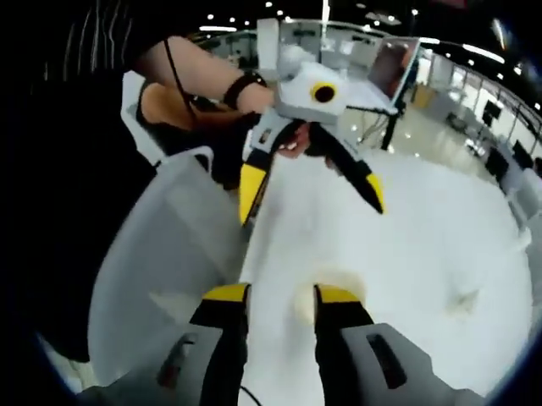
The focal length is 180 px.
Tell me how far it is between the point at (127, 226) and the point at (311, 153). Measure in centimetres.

The distance is about 45.6 cm.

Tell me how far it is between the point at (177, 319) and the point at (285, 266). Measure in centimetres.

The distance is about 19.8 cm.

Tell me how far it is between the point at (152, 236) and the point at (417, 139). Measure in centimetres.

The distance is about 344.1 cm.

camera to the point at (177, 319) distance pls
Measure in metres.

Roughly 0.196 m.

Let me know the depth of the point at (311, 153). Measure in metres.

Approximately 0.481 m.

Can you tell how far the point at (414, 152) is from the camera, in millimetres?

Roughly 2018 mm from the viewpoint.

